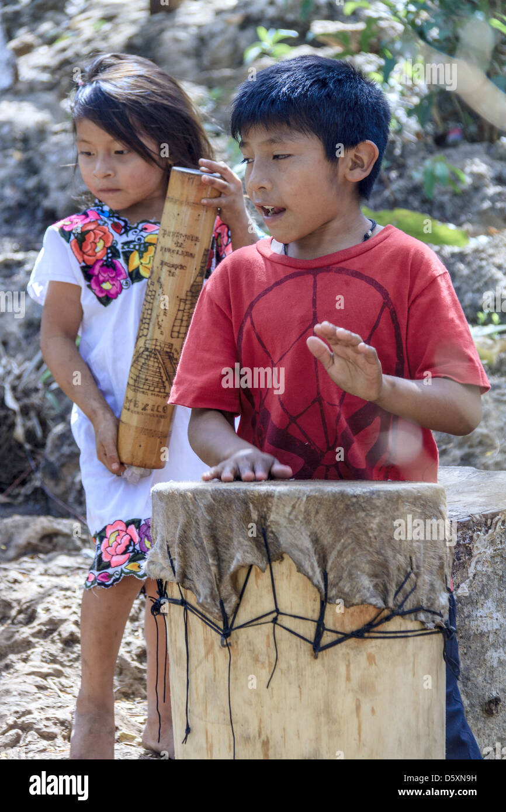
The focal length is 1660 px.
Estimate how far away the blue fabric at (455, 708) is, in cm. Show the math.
Endpoints: (453, 592), (457, 759)
Physical size ~ 34.6 cm
Apparent size = sqrt((457 - 453)**2 + (759 - 592)**2) = 167 px
Depth = focal length * physical size / apparent size = 1660 * 34.6 / 167 = 343.9 cm
